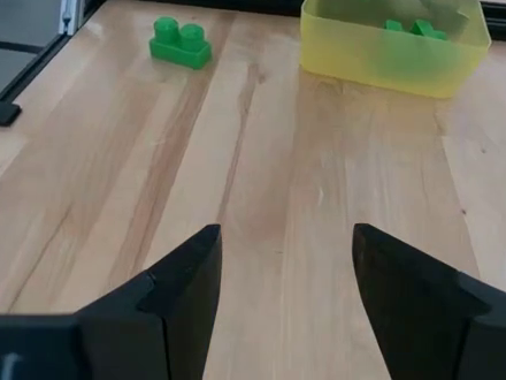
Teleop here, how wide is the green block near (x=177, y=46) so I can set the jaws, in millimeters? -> approx. 41 mm
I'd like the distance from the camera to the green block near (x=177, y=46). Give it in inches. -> approx. 16.0 in
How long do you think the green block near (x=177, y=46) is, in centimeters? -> approx. 6.4 cm
